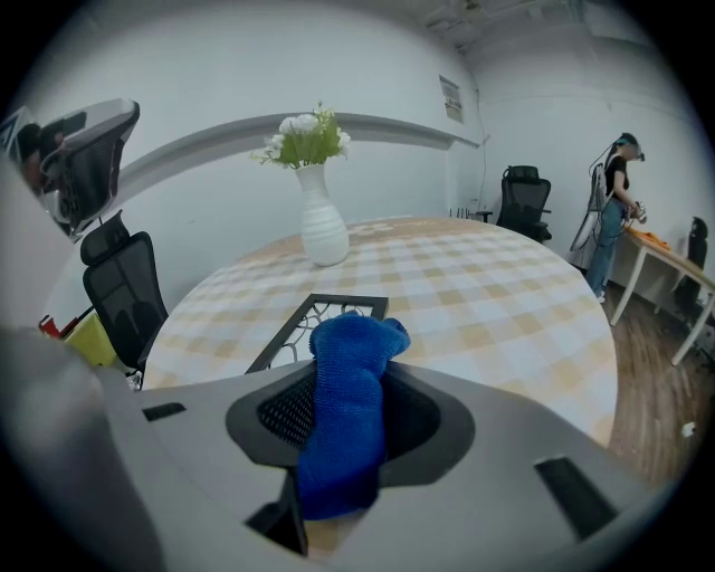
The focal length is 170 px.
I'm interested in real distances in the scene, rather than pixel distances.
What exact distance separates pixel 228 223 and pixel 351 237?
955 mm

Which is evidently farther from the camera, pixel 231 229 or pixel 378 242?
pixel 231 229

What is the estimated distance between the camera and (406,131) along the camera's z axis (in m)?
1.287

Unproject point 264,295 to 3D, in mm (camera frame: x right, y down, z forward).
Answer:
(-167, 28, 287)

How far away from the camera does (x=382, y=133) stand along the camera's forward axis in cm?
120.7

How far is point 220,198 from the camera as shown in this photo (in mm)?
861

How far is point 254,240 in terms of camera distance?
3.510 ft

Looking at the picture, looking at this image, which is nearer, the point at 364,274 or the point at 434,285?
the point at 434,285

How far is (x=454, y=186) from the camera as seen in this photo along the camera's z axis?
1795mm

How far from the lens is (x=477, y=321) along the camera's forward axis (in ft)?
0.520

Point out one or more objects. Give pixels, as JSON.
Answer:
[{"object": "blue cloth", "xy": [346, 397]}]

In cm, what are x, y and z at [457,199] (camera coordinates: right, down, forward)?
(135.9, -107.1, 189.6)

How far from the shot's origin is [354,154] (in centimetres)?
118.1

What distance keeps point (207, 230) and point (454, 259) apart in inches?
52.99

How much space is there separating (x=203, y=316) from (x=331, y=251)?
0.284 metres

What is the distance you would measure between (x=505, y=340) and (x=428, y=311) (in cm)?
9.0

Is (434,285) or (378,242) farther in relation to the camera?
(378,242)

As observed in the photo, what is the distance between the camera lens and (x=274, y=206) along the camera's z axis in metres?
1.058
